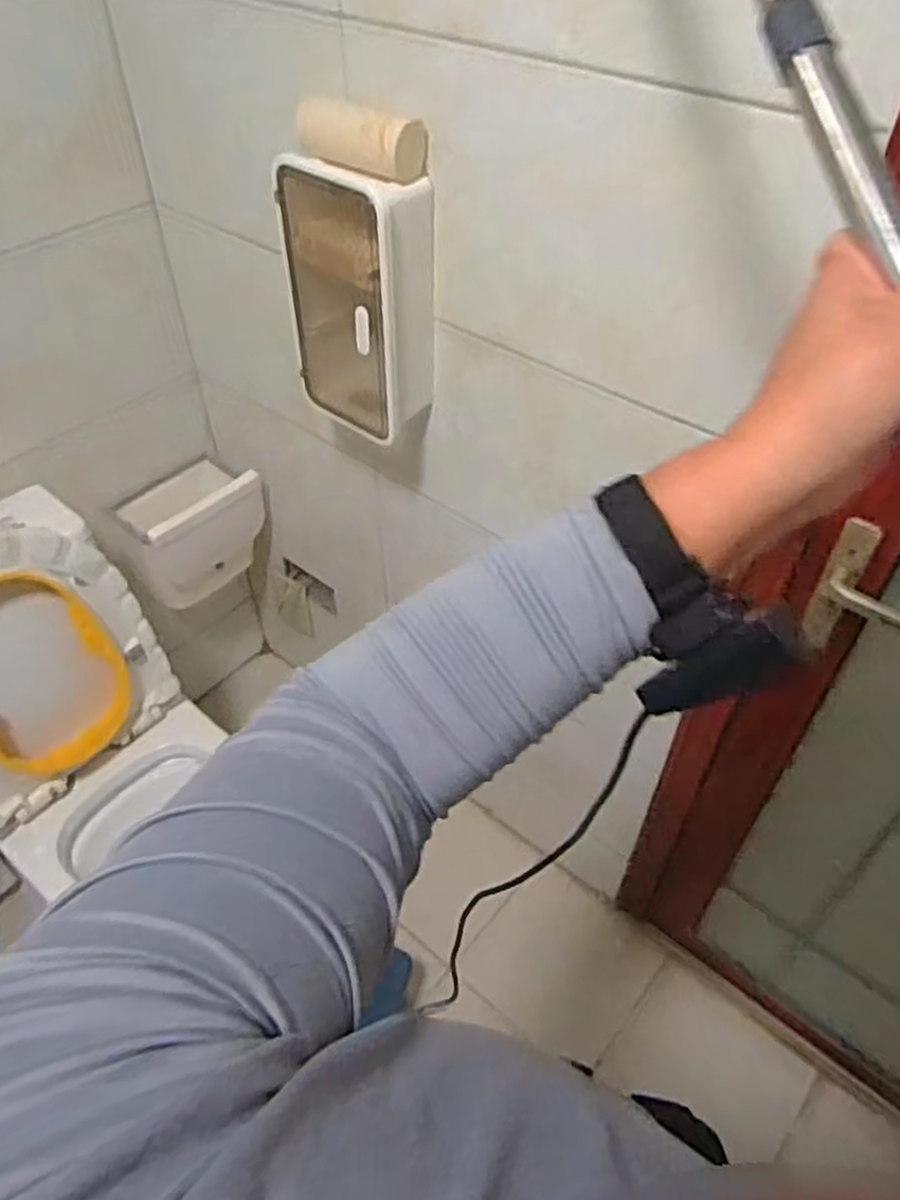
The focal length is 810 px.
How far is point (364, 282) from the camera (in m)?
0.97
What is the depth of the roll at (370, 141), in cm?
89.6
